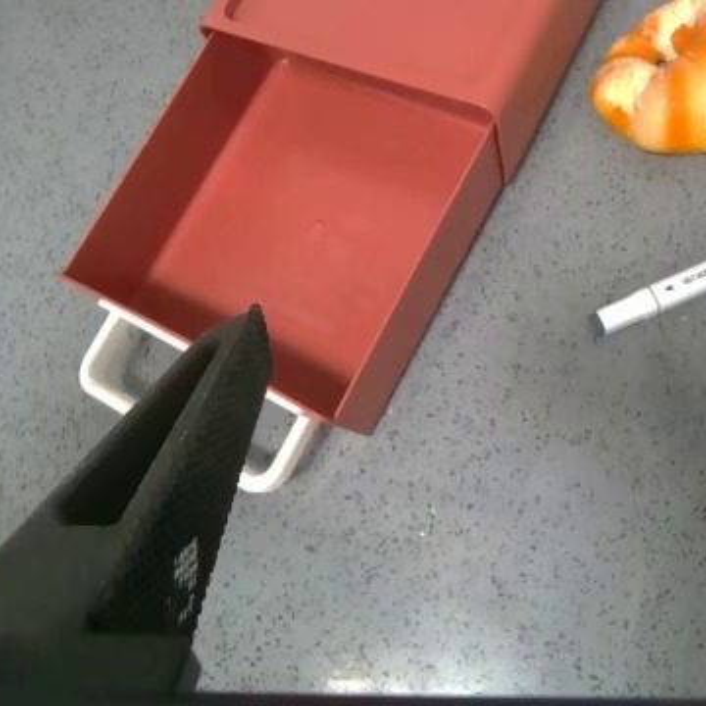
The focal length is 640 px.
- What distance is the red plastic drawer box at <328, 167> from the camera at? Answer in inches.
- 16.4 inches
